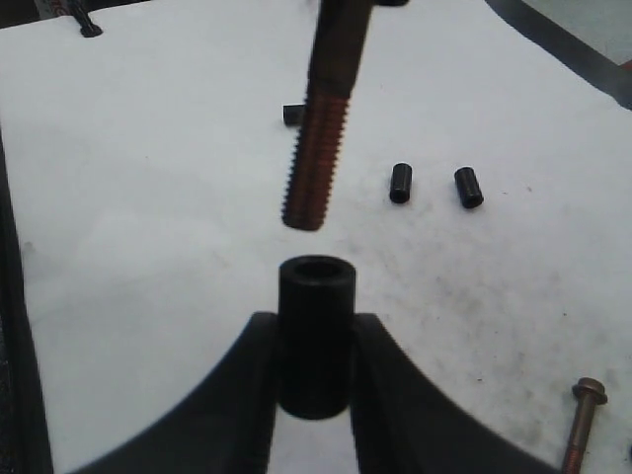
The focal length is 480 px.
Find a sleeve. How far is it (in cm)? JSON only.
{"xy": [316, 331], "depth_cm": 10.7}
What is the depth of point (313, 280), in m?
0.108
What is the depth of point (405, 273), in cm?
37.2
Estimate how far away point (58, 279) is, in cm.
35.7
